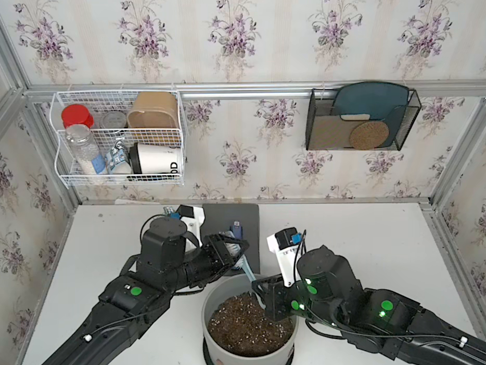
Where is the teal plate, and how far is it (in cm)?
(387, 107), 95.3 cm
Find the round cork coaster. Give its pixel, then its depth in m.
(365, 135), 0.987 m
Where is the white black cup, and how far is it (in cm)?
(145, 158), 95.0 cm
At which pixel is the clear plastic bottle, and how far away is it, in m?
(83, 150), 0.925 m
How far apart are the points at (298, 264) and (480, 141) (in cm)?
84.1
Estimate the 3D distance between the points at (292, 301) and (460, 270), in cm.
74.4
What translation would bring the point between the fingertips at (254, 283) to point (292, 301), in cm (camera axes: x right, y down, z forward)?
5.8, 1.6, -10.6
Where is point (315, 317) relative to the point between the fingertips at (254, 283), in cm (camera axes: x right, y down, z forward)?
8.9, 3.6, -13.4
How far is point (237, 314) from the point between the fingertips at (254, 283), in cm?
18.3
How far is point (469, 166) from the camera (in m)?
1.128
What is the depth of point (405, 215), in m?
1.204
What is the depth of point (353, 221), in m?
1.196
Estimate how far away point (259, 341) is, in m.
0.820
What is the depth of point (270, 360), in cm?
72.6
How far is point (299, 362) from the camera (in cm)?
89.3
